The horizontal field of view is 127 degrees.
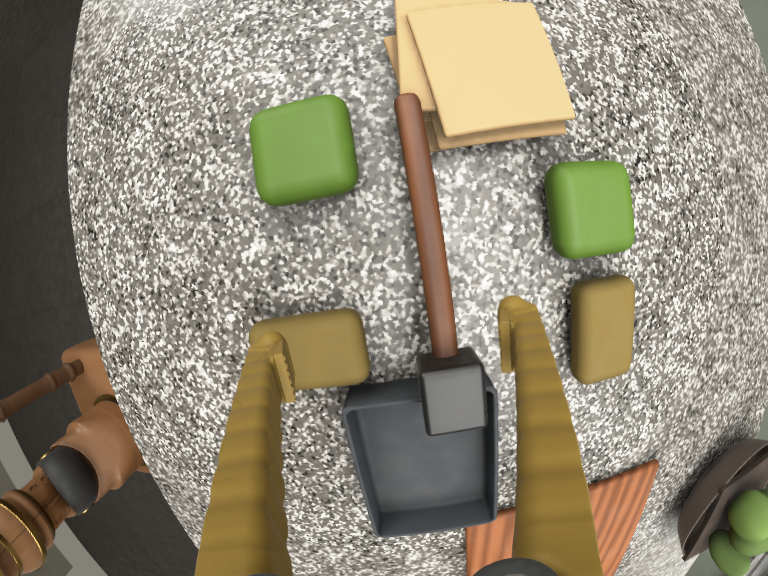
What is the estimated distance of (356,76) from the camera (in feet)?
0.98

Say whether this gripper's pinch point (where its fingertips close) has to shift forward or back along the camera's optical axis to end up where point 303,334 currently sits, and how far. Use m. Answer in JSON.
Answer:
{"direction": "forward", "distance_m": 0.078}

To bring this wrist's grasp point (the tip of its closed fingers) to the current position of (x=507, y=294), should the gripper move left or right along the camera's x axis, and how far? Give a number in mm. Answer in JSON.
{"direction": "right", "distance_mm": 119}

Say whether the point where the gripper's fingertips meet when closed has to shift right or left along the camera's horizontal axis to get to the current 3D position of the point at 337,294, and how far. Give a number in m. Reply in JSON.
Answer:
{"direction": "left", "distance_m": 0.053}

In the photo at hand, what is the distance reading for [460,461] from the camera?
0.37 m

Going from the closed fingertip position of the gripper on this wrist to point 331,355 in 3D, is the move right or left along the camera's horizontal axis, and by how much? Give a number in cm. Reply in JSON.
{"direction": "left", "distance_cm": 5.5}

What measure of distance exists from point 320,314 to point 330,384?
0.07 meters

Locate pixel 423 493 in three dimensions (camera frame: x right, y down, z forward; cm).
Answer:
(5.0, 25.9, 38.2)

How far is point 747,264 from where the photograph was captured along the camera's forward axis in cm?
31.7

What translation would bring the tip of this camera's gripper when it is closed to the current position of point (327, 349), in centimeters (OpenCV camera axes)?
(-5.8, 2.0, 7.9)

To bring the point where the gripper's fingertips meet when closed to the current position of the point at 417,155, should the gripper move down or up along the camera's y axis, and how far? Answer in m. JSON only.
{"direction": "up", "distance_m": 0.139}

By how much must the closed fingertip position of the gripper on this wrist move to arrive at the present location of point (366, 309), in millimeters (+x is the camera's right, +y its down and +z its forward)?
(-24, -15, 113)

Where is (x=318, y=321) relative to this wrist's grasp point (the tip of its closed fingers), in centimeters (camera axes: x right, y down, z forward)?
(-6.6, -0.6, 8.0)

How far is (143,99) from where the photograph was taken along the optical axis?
0.996 ft

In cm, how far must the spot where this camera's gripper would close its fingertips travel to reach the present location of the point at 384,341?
12.0

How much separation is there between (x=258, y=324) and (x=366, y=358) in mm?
110

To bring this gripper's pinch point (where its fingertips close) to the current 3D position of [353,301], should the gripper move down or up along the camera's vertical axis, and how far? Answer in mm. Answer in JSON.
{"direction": "up", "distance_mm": 23}

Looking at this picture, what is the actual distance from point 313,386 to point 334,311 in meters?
0.08

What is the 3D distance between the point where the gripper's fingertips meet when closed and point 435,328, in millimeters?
56

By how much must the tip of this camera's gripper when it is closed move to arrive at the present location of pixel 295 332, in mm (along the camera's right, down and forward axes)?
(-88, 4, 78)
